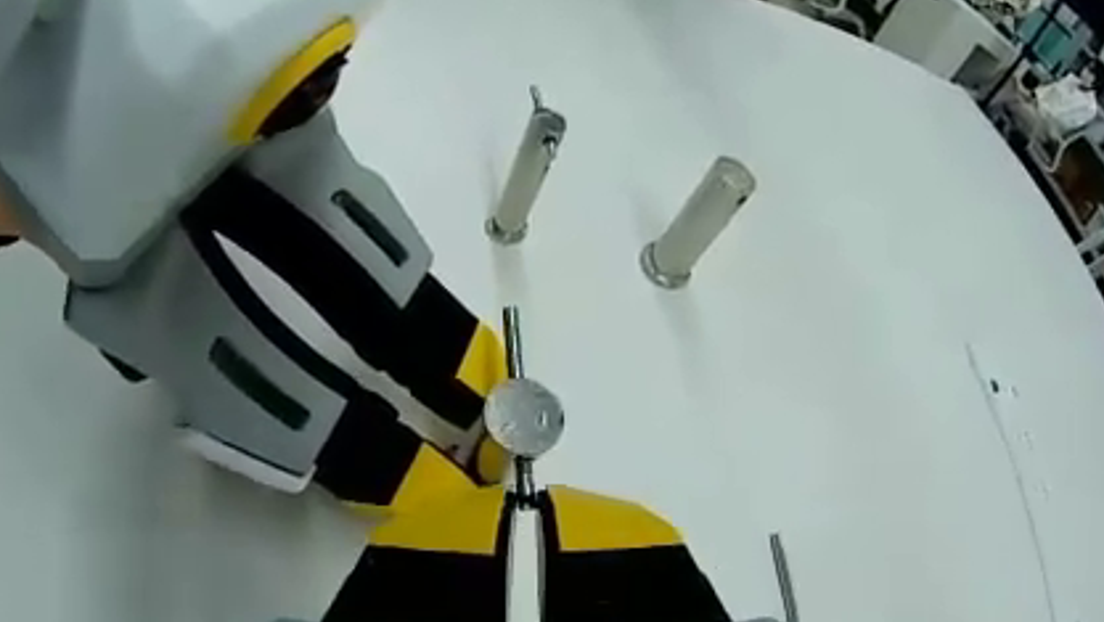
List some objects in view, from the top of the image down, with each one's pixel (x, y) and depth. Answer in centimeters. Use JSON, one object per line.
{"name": "silver metal cylinder", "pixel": [546, 128], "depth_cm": 19.7}
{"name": "silver metal cylinder", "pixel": [726, 183], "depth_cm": 20.5}

